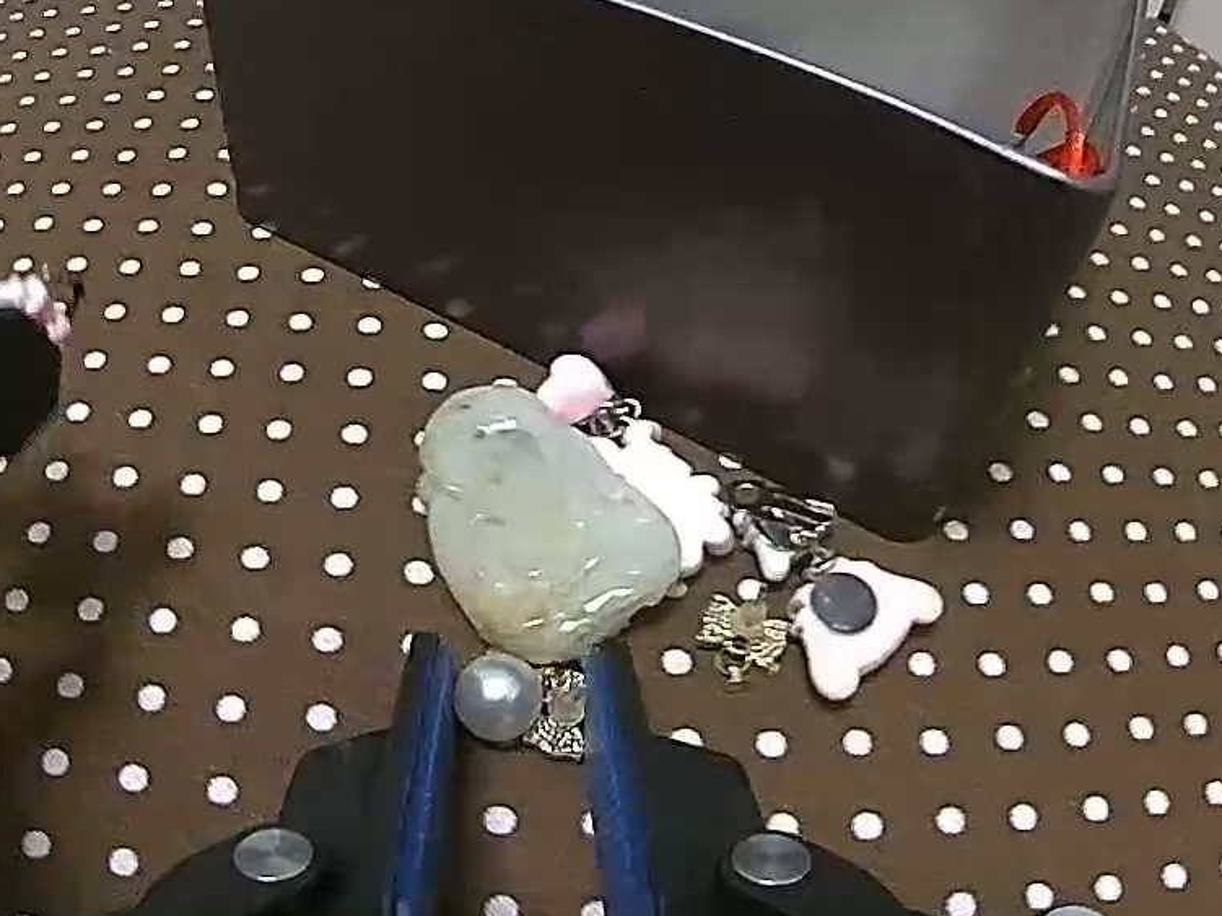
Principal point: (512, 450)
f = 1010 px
(1) Determine the 3D coordinates of the large pearl in the camera frame, defined as x right, y up, z forward, and express them in centimetres.
Solution: (-0.1, -3.2, 12.0)
(2) What would the coordinates of the greyish stone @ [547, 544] be in the camera's reference frame (x right, y up, z forward), in centimetres?
Solution: (0.5, -1.6, 13.2)
